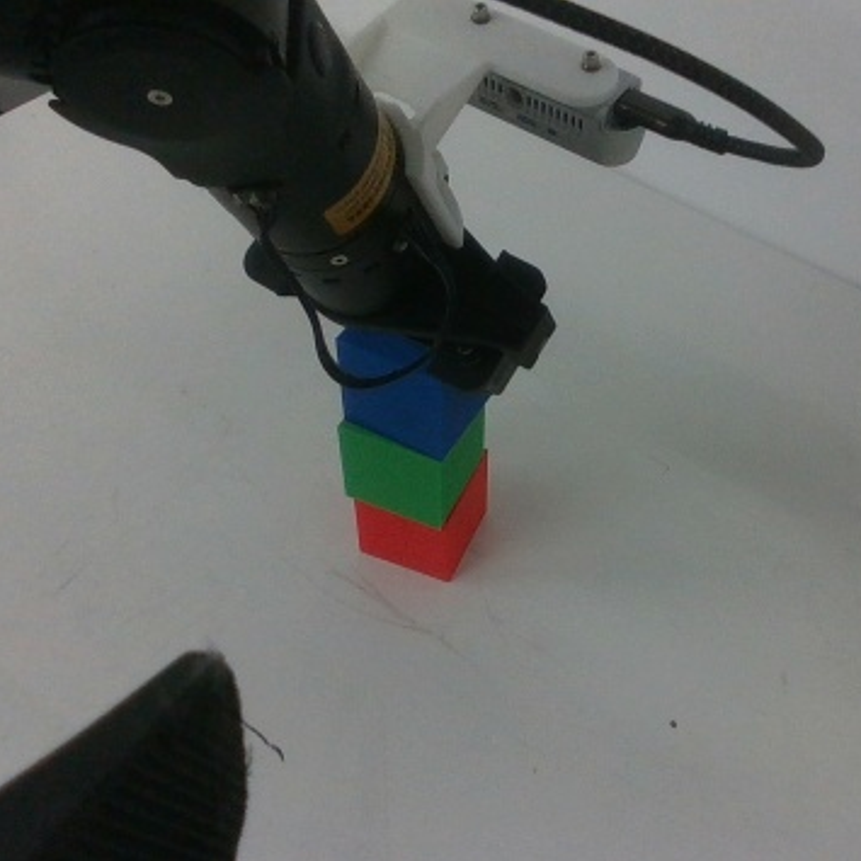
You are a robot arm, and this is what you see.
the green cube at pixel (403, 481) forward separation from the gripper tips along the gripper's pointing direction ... 36 centimeters.
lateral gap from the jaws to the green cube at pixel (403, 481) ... Left by 6 centimeters.
